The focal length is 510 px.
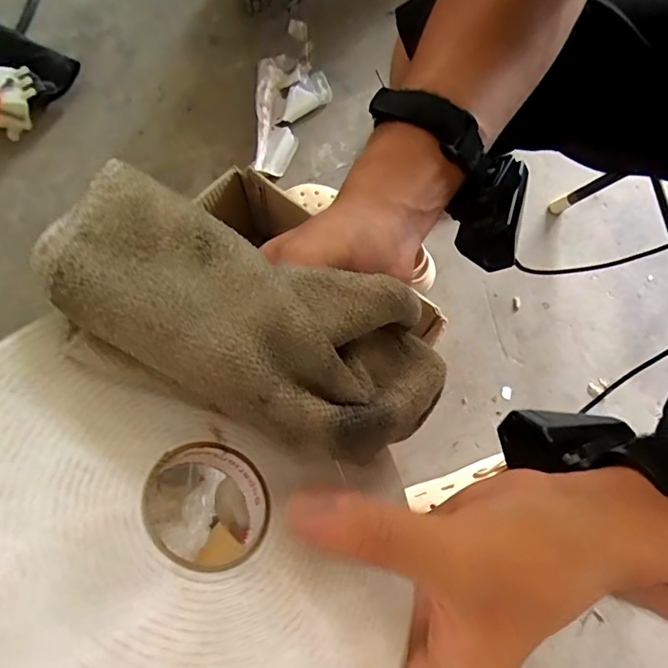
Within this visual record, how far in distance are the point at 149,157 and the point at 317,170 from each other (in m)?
0.350

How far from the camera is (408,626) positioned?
178 millimetres

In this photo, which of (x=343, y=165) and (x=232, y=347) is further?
(x=343, y=165)

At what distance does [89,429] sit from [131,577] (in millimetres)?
46

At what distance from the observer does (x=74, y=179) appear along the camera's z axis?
1043mm

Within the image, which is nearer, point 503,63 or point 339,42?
point 503,63

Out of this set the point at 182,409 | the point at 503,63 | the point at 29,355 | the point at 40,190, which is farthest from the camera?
the point at 40,190

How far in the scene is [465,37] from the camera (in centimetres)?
27.8

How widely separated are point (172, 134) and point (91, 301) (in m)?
0.989

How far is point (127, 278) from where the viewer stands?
0.154m

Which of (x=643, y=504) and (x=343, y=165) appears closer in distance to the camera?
(x=643, y=504)

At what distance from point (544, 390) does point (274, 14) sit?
86.1 centimetres

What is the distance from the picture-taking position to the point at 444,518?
0.553 feet

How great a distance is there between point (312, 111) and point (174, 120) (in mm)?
279

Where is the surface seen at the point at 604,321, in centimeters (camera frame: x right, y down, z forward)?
(48.6, -2.2, 90.7)

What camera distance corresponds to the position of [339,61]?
1.107 metres

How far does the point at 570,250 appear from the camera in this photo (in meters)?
0.978

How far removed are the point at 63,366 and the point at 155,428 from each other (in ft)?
0.114

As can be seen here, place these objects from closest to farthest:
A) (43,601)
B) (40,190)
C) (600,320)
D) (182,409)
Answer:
(43,601) < (182,409) < (600,320) < (40,190)

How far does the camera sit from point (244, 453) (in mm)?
180

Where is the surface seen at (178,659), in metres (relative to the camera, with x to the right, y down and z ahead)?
(-0.042, 0.088, 0.137)

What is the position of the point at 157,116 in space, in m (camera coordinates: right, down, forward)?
(-0.342, -0.422, 0.981)

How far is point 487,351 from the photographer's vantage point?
34.24 inches
